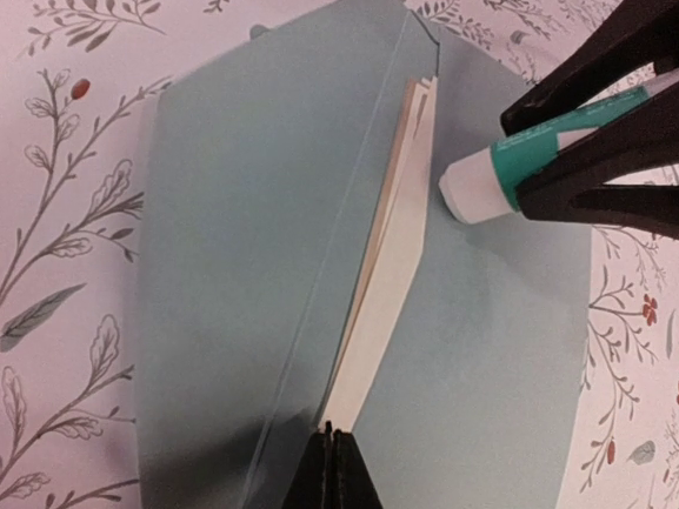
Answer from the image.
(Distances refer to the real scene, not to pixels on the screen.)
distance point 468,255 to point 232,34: 111 mm
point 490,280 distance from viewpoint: 129 mm
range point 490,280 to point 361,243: 48 mm
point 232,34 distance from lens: 121 mm
